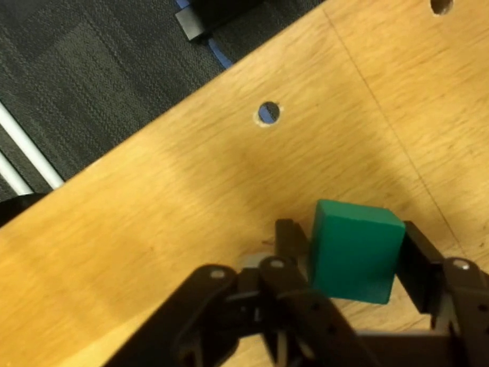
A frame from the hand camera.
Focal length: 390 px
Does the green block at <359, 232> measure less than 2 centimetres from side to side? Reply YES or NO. NO
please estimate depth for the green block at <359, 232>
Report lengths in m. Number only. 0.148
